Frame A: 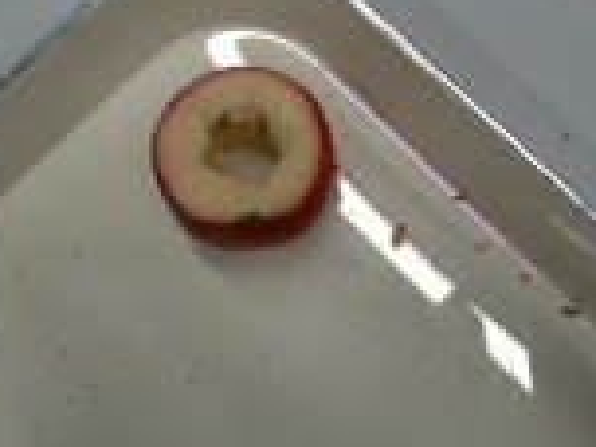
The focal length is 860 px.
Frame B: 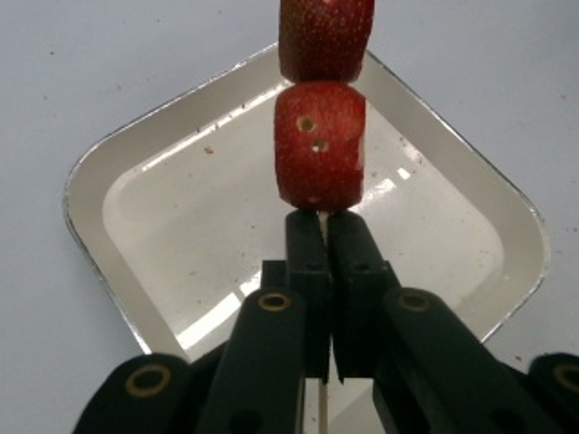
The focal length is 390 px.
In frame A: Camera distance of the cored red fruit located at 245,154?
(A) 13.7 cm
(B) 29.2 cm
(A)
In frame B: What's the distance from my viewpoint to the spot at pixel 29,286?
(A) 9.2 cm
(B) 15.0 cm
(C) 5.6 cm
(B)
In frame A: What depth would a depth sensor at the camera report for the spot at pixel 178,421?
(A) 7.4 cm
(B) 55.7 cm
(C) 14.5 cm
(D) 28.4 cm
(C)
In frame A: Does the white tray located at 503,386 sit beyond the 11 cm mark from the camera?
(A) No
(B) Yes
(B)
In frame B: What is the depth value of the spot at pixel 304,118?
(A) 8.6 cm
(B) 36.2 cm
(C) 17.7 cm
(A)
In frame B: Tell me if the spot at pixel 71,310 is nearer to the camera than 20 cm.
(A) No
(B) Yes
(B)
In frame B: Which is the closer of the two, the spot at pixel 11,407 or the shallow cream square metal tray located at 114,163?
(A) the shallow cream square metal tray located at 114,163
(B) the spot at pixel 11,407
(B)
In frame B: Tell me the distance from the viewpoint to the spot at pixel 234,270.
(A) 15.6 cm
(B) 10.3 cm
(A)
